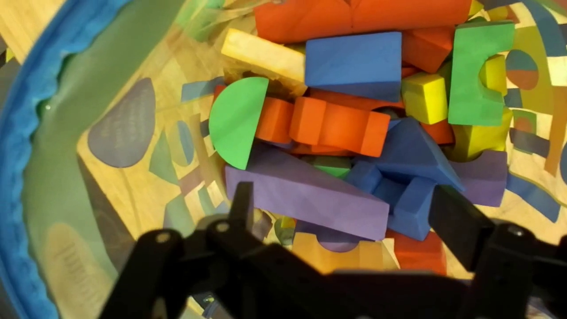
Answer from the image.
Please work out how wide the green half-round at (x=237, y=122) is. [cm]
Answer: Probably around 4.0 cm.
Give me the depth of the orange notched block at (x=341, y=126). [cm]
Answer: About 27.8 cm.
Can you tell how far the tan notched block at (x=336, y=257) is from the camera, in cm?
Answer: Estimated at 30.0 cm.
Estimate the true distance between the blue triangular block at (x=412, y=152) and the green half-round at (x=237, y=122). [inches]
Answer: Roughly 5.8 in in a straight line.
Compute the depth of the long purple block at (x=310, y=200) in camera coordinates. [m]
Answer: Roughly 0.285 m from the viewpoint.
